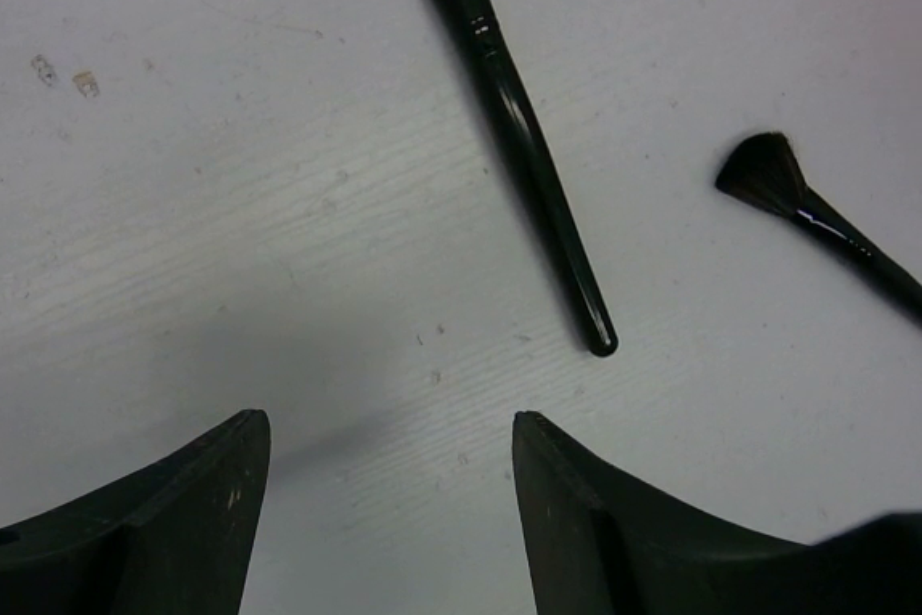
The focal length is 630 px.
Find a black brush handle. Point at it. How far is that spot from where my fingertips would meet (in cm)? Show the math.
Where the fingertips would meet: at (387, 426), depth ≈ 14.9 cm
Black brush handle: at (489, 60), depth ≈ 19.3 cm
Forward = object depth - fingertip depth = 19.3 - 14.9 = 4.4 cm
Right of the fingertips ≈ 3.0 cm
Down from the fingertips ≈ -10.8 cm
Distance = √(forward² + right² + down²) = √(4.4² + 3.0² + (-10.8)²) = 12.0 cm
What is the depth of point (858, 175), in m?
0.24
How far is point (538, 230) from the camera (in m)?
0.21
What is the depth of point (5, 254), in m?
0.17
